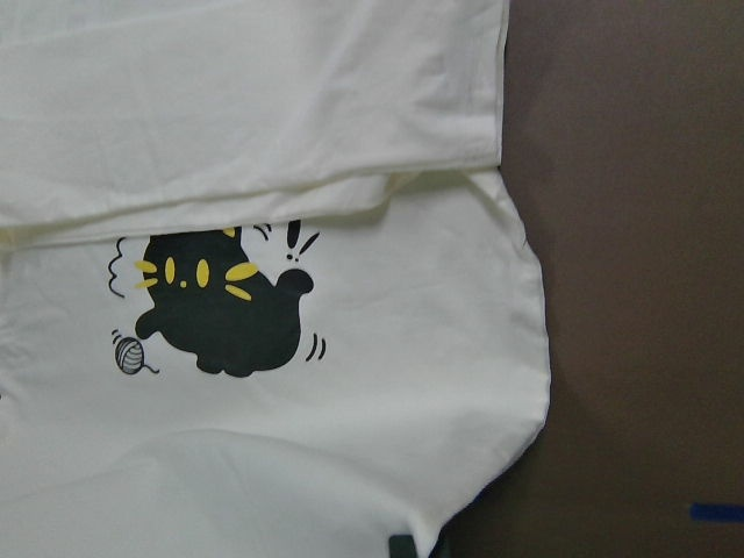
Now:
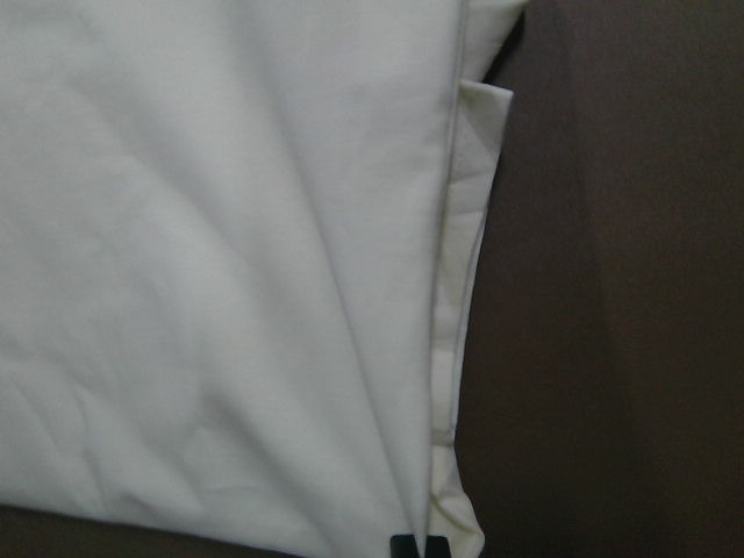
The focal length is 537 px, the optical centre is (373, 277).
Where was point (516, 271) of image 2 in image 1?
[528, 119]
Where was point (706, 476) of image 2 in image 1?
[637, 225]
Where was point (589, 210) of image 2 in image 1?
[568, 80]
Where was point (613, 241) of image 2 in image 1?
[581, 96]
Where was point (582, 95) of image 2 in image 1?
[562, 16]
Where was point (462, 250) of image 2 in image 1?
[496, 109]
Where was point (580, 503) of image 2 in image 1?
[568, 250]
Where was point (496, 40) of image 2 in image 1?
out of view
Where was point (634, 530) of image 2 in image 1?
[599, 262]
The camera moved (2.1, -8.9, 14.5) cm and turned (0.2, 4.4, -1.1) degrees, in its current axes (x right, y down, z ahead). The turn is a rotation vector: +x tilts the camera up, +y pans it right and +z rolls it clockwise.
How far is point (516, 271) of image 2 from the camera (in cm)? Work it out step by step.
Match in image 1: (528, 119)
Lens distortion: small
With the camera's turn undone = (528, 119) rotated by (-0.2, -4.4, 1.1) degrees = (487, 127)
Parallax in y = 127 - 271 = -144 px
Pixels from centre = 127 - 277 = -150 px
Depth = (focal length × move down - pixels from centre × move ahead) / parallax = (537 × (-8.9) - (-150) × 14.5) / (-144) = (-4779.3 - (-2175)) / (-144) = -2604.3 / (-144) = 18.1 cm
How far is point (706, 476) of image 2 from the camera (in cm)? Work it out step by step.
Match in image 1: (637, 225)
Lens distortion: small
With the camera's turn undone = (637, 225) rotated by (-0.2, -4.4, 1.1) degrees = (588, 233)
Parallax in y = 233 - 476 = -243 px
Pixels from centre = 233 - 277 = -44 px
Depth = (focal length × move down - pixels from centre × move ahead) / parallax = (537 × (-8.9) - (-44) × 14.5) / (-243) = (-4779.3 - (-638)) / (-243) = -4141.3 / (-243) = 17.0 cm
